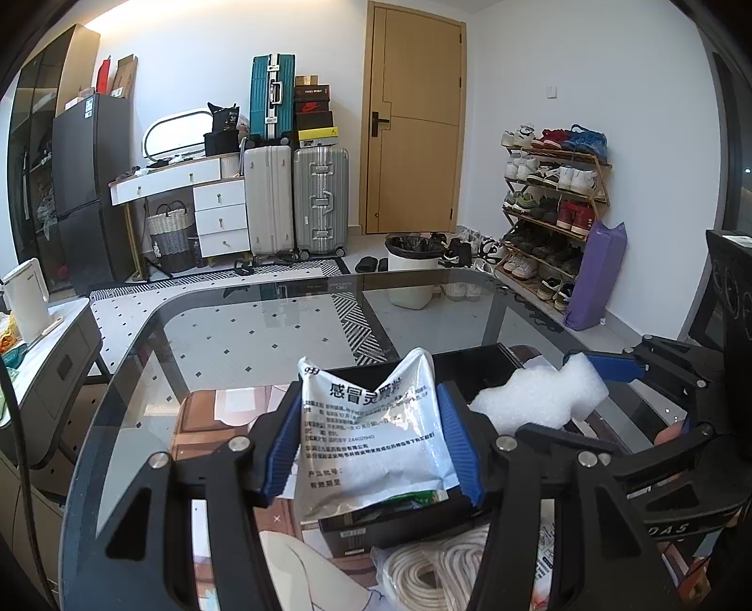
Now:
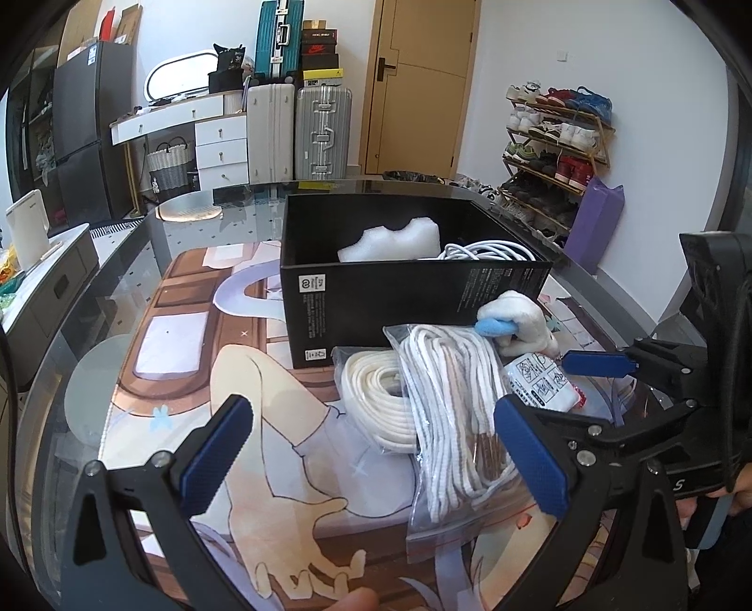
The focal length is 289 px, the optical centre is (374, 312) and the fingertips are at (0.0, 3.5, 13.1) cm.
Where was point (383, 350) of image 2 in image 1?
[417, 546]
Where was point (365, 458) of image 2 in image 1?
out of view
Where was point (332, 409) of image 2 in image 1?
[374, 593]
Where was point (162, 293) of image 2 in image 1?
[179, 453]
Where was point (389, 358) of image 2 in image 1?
[423, 555]
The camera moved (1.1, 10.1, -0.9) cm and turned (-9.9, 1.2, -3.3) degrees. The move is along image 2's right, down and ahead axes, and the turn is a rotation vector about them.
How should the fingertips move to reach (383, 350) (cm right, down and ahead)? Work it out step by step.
Match in image 1: (417, 546)
Lens distortion: too large to triangulate
Depth by eye ~ 17.2 cm
Right of the camera = (x - centre x) * depth / focal length = (383 - 374) * 17.2 / 289 = 0.5 cm
Down from the camera = (y - centre y) * depth / focal length = (350 - 312) * 17.2 / 289 = 2.3 cm
Offset = (right, down, depth) - fingertips = (0.5, 2.3, 17.2) - (0.0, 3.5, 13.1) = (0.5, -1.2, 4.1) cm
Would closing now pinch that exact spot? no
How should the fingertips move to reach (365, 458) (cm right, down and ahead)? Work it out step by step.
Match in image 1: out of view, so can't triangulate
Depth by eye ~ 13.5 cm
Right of the camera ~ -0.5 cm
Down from the camera ~ 7.5 cm
Offset = (right, down, depth) - fingertips = (-0.5, 7.5, 13.5) - (0.0, 3.5, 13.1) = (-0.5, 4.0, 0.4) cm
Would closing now pinch that exact spot? no
